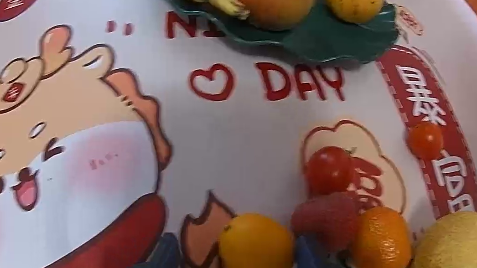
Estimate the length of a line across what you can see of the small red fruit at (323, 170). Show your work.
Real size ~ 2.6 cm
Edge pixels: (304, 173), (352, 166)
Apparent size = sqrt((352 - 304)**2 + (173 - 166)**2) = 49 px
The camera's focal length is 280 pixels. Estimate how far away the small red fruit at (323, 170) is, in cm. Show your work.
Distance = focal length * real size / apparent size = 280 * 2.6 / 49 = 14.9 cm
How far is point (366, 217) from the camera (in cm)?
12.9
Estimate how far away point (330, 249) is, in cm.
12.1
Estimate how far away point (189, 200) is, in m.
0.141
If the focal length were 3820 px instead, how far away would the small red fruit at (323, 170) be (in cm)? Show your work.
Distance = focal length * real size / apparent size = 3820 * 2.6 / 49 = 202.7 cm
